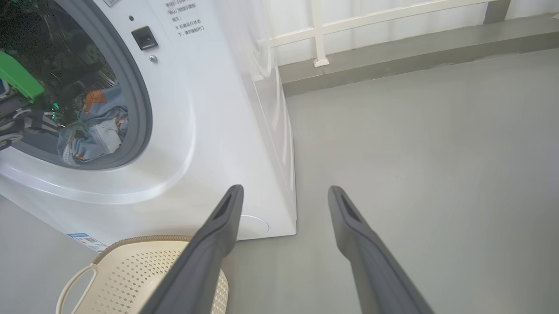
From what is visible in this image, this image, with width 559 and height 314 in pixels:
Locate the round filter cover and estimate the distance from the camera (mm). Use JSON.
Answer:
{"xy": [253, 226], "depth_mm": 446}

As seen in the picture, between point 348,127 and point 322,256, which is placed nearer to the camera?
point 322,256

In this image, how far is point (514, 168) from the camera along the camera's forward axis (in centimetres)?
45.9

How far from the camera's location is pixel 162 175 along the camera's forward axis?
0.368 metres

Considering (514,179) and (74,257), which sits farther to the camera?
(74,257)

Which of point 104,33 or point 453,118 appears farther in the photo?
point 453,118

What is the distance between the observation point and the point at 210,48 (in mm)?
214

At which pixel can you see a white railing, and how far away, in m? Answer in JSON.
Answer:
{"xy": [319, 32], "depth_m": 0.849}

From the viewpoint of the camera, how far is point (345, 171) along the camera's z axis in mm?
571

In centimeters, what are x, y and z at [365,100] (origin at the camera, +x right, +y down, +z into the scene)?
(30.4, -20.6, 76.8)

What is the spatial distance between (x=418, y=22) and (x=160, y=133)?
43.16 inches

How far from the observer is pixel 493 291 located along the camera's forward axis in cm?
32.3

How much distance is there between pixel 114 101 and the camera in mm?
316

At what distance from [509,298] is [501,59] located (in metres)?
0.871

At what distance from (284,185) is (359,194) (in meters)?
0.228

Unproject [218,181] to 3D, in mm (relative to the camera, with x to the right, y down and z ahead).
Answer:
(-102, 40, 351)

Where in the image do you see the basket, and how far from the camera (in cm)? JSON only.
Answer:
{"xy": [131, 270], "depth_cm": 45.9}

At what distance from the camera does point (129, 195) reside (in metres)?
0.402

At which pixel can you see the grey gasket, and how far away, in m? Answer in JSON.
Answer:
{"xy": [142, 108], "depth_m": 0.280}

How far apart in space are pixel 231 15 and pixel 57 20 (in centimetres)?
54.9

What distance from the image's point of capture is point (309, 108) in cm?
81.6

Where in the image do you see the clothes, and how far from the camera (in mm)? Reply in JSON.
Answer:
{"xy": [94, 131], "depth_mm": 306}
